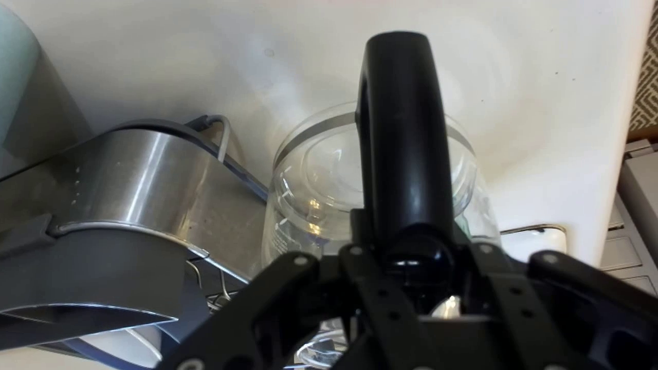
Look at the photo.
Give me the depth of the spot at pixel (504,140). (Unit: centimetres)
30.1 centimeters
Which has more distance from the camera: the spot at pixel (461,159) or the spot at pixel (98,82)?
the spot at pixel (98,82)
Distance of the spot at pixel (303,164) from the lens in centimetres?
21.4 centimeters
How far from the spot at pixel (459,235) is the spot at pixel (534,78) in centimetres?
17.1 centimeters
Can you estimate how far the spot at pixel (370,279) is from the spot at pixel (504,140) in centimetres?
24.4 centimeters
